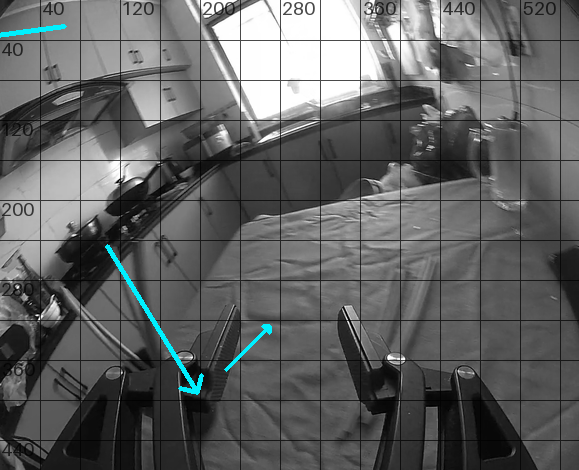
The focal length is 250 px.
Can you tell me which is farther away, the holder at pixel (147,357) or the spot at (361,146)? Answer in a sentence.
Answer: Of the pair the holder at pixel (147,357) and the spot at (361,146), the one farther out is the spot at (361,146).
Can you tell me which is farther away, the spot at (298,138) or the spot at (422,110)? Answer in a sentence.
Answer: Comparing the spot at (298,138) with the spot at (422,110), the object at greater depth is the spot at (298,138).
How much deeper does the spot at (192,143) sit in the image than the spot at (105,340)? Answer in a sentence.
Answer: In this image, the spot at (192,143) is behind the spot at (105,340) by roughly 4.3 feet.
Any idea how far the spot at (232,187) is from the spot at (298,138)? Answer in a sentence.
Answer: Taking depth into account, the spot at (232,187) and the spot at (298,138) are 2.0 feet apart.
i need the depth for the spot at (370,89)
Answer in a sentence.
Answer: The picture puts the spot at (370,89) at a depth of 5.1 feet.
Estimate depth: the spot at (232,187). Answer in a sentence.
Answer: From the look of it, the spot at (232,187) is 5.5 feet from the camera.
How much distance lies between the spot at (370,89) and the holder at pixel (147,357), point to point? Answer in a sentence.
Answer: As the crow flies, the spot at (370,89) to the holder at pixel (147,357) is 6.6 feet.
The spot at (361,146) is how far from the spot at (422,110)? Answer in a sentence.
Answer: A straight line from the spot at (422,110) to the spot at (361,146) would be 1.4 feet long.
